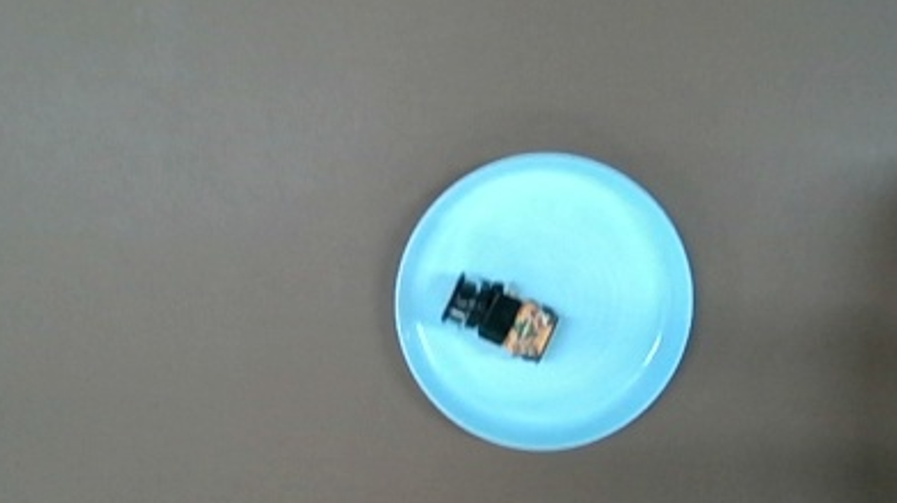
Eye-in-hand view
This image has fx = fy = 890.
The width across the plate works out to 18.6 cm.
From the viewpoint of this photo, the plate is 56.5 cm away.
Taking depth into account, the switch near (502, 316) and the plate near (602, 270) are 7.6 cm apart.
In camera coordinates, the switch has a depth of 54.3 cm.
